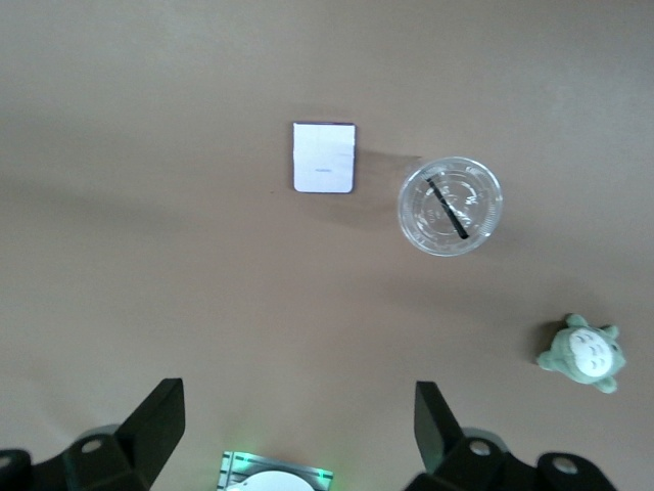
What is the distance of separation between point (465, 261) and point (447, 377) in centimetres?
19.6

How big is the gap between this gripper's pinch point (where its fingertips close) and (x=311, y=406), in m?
0.519

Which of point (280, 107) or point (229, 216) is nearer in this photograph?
point (280, 107)

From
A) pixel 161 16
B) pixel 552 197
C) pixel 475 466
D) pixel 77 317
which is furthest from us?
pixel 77 317

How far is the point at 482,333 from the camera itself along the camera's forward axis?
58.6 centimetres

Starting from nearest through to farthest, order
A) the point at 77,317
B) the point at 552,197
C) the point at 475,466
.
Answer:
the point at 475,466
the point at 552,197
the point at 77,317

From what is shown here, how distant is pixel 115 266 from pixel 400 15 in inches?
19.77

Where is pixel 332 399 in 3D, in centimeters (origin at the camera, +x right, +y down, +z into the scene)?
(0.5, 24.6, 63.6)

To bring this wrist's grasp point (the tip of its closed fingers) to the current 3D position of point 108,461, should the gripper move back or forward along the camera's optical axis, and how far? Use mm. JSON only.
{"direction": "back", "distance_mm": 63}

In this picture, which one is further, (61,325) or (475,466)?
(61,325)

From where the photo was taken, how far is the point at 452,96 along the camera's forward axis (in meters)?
0.477

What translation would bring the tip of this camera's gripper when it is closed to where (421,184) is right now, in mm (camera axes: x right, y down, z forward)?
(99, -119, 215)

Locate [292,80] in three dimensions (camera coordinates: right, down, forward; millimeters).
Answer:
(-45, -202, 478)

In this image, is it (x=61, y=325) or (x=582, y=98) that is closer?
(x=582, y=98)

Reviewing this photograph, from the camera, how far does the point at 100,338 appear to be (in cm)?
61.2

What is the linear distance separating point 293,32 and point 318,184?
0.180 m

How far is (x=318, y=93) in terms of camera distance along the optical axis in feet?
1.580

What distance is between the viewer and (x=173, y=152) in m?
0.511

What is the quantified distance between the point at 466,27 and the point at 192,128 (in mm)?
350

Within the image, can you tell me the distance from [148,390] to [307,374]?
0.867ft

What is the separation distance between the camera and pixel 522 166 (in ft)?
1.645

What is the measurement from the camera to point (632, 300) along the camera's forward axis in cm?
55.8

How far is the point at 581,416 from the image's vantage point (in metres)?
0.631

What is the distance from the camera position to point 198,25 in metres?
0.460

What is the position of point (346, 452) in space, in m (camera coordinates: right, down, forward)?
(0.030, 0.352, 0.675)

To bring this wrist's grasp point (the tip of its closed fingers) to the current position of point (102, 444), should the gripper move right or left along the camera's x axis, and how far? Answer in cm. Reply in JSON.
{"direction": "left", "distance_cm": 5.1}

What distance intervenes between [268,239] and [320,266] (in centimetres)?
8.2
